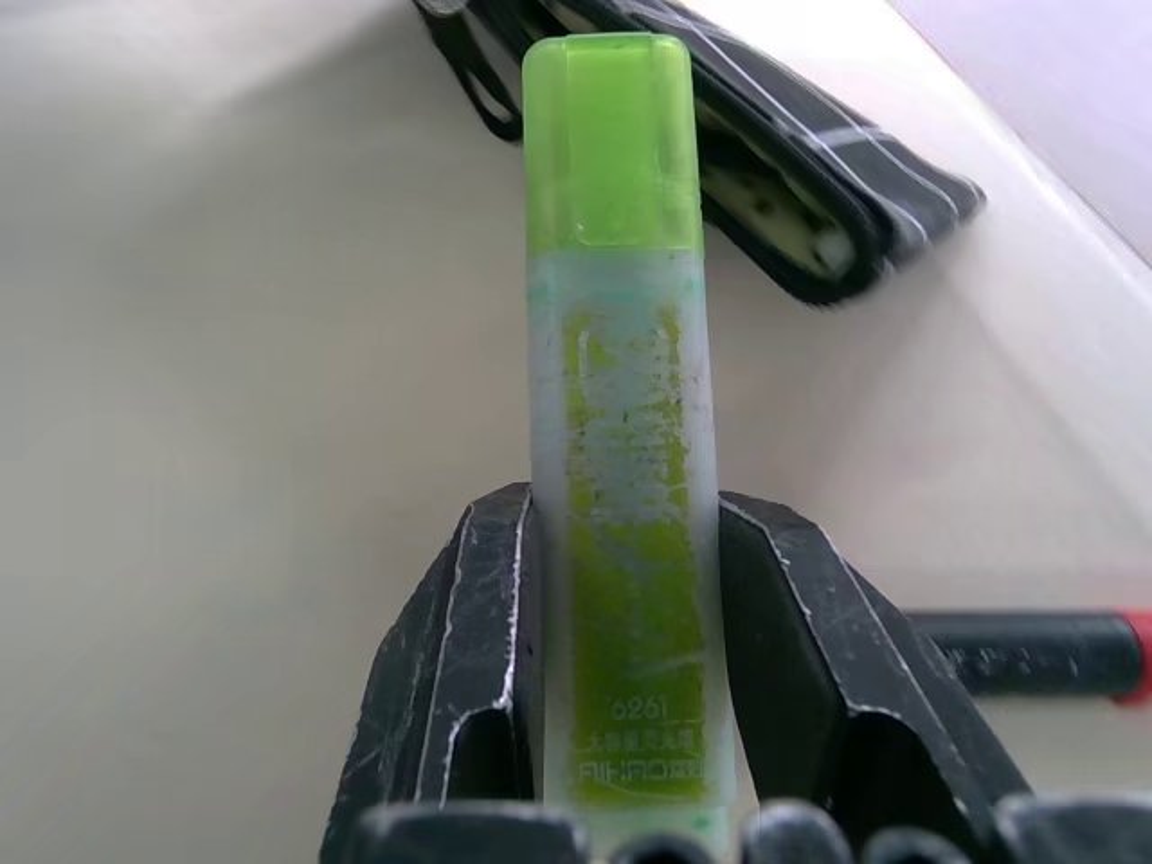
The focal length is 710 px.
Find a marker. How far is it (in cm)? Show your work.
Pixel: (638, 715)
Endpoints: (534, 449), (714, 442)
Apparent span = √((714 - 534)² + (449 - 442)²) = 180 px
Real span ≈ 2.2 cm
Distance = focal length × real span / apparent span = 710 × 2.2 / 180 = 8.7 cm
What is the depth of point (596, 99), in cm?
9.3
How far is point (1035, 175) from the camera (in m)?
0.211
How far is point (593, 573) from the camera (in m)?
0.083
